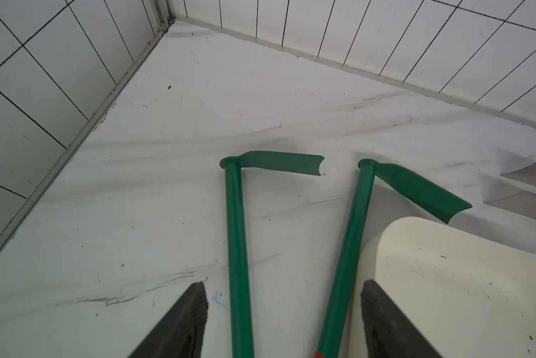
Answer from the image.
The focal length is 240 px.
1. From the jaws, how far left or right is the hoes near (237, 235) (centimeters)?
left: 4.1
2. Depth estimate for the hoes near (237, 235), please. Use centimeters. Just the number.
28.3
